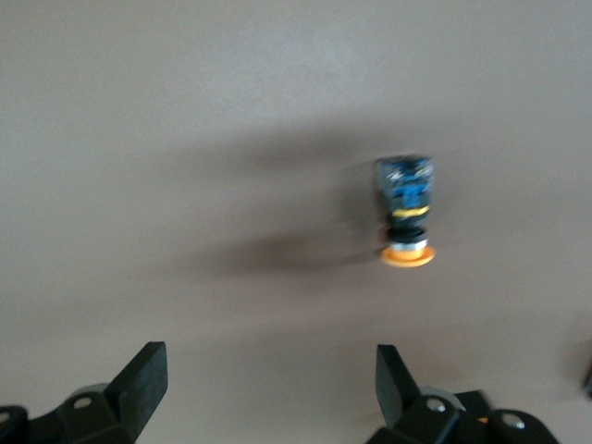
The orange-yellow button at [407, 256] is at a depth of twenty-seven centimetres.
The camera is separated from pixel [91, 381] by thirty-four centimetres.
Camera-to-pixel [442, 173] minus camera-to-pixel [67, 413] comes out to eighteen centimetres.
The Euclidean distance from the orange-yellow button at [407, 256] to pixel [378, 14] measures seventeen centimetres.
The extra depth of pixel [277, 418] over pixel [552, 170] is seven centimetres.
